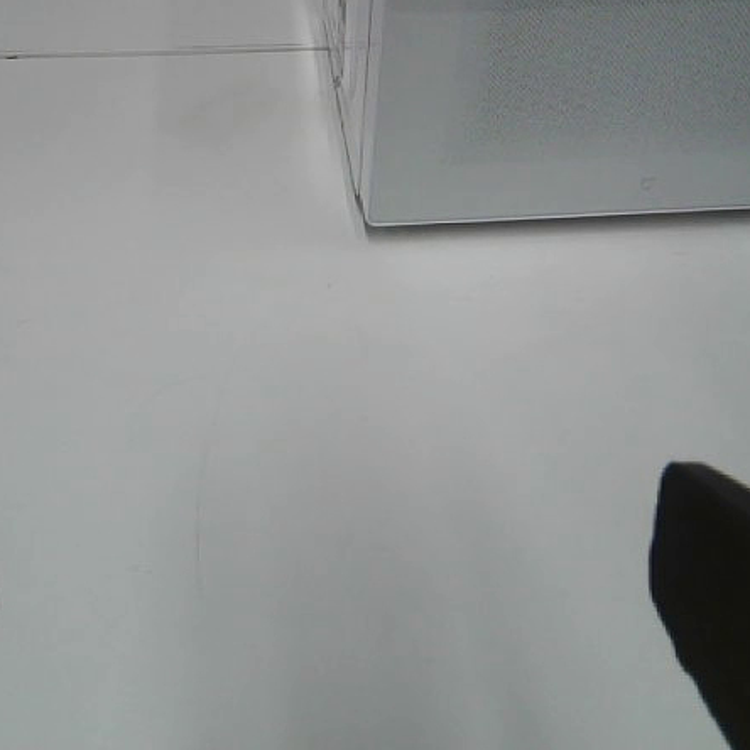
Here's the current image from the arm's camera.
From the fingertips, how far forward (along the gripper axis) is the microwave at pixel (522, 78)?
About 37.9 centimeters.
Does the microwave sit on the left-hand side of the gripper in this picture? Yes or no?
No.
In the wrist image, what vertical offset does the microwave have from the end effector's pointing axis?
2.6 centimeters up.
